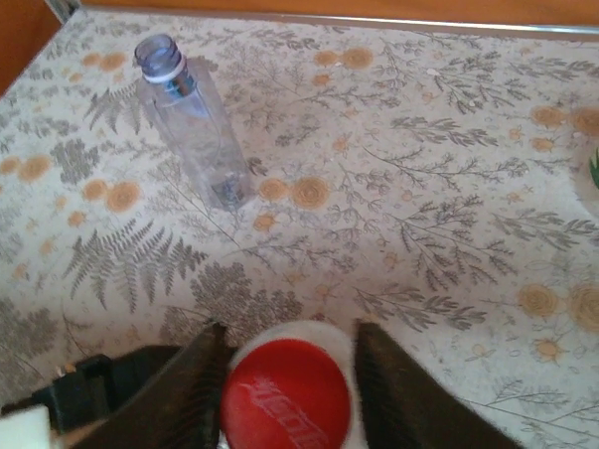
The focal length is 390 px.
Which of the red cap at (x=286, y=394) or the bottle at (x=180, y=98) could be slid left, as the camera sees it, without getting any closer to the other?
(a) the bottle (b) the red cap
(a) the bottle
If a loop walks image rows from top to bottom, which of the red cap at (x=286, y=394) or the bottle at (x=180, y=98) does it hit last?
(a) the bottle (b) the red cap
(b) the red cap
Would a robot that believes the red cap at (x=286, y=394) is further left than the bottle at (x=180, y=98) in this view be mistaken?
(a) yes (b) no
(a) yes
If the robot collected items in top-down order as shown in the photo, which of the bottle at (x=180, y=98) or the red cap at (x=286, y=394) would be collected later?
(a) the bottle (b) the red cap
(b) the red cap
